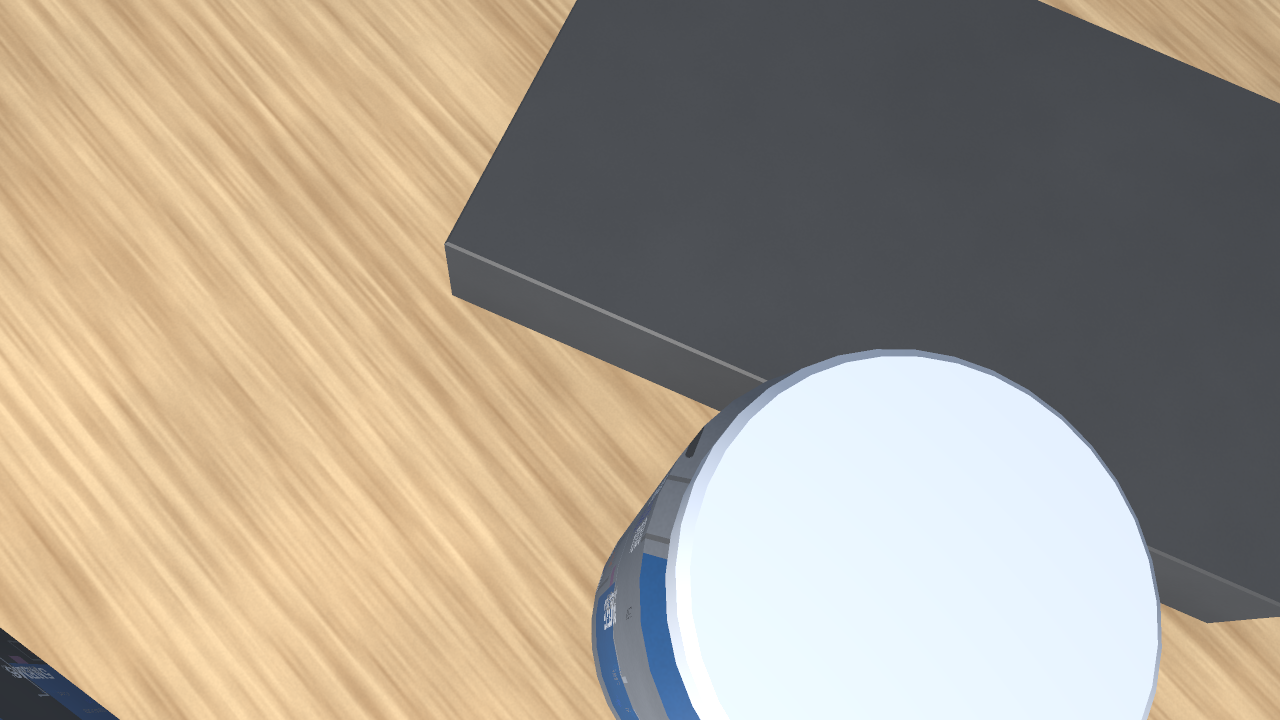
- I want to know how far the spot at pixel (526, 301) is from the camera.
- I'd estimate 290 millimetres.
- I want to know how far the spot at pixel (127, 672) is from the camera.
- I'd estimate 266 millimetres.
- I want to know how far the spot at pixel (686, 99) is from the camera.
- I'd estimate 299 millimetres.
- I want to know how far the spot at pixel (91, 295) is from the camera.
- I'd estimate 298 millimetres.
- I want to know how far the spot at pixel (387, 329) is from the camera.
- I'd estimate 306 millimetres.
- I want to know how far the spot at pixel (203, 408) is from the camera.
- I'd estimate 291 millimetres.
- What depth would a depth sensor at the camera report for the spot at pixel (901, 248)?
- Close to 291 millimetres.
